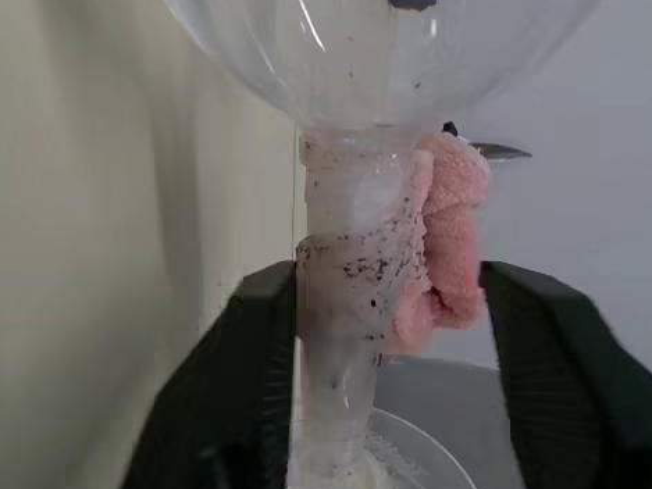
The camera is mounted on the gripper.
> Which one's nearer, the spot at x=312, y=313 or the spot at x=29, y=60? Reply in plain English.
The spot at x=29, y=60, it seems.
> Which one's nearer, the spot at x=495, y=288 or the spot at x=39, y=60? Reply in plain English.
The spot at x=39, y=60, it seems.
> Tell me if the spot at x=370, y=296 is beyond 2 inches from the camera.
Yes
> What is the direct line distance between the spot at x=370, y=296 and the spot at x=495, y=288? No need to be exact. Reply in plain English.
That's roughly 1 inch.
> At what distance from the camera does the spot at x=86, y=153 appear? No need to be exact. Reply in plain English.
Roughly 4 inches.
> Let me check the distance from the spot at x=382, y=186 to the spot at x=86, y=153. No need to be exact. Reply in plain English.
Looks like 2 inches.
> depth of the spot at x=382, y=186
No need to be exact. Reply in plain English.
It's 3 inches away.
